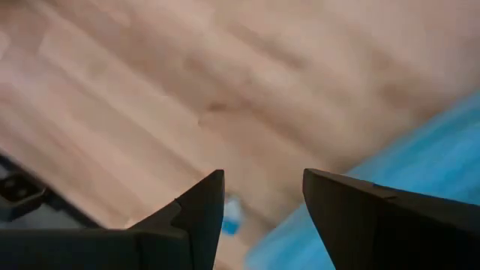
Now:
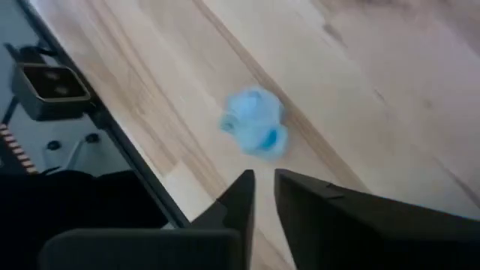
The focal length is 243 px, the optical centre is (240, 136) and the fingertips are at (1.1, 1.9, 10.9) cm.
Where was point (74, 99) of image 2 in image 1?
[32, 196]
